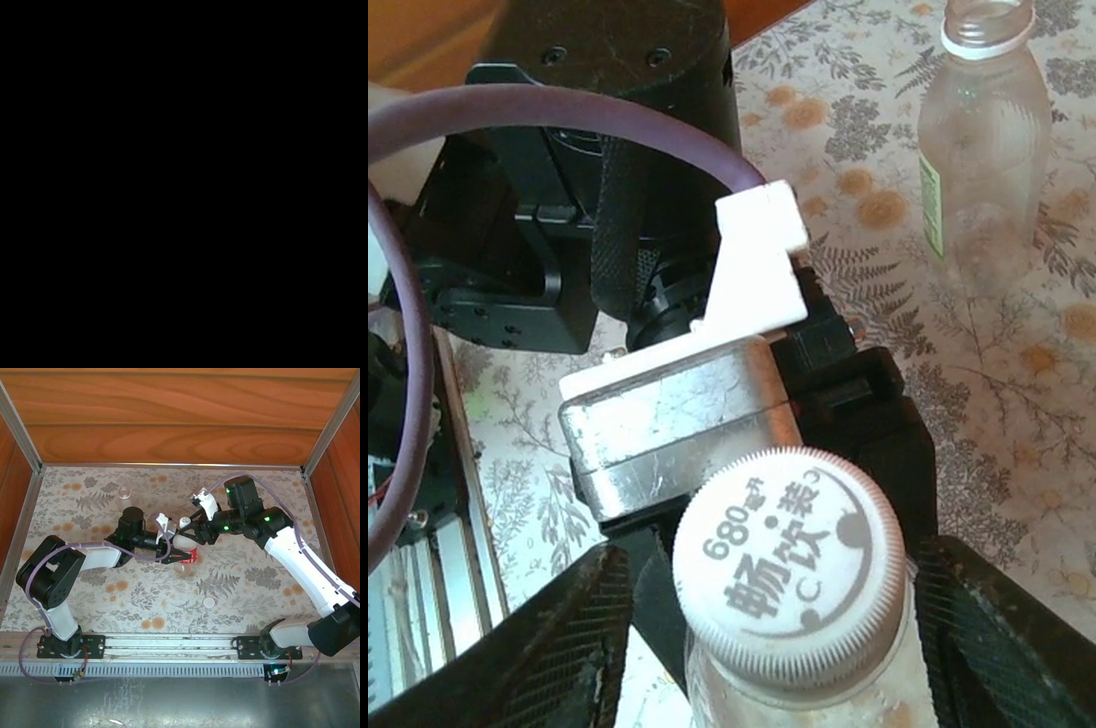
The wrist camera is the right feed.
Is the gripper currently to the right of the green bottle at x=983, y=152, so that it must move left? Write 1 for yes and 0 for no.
0

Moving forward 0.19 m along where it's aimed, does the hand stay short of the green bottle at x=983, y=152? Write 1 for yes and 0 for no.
1

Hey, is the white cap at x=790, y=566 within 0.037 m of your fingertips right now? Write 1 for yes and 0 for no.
1

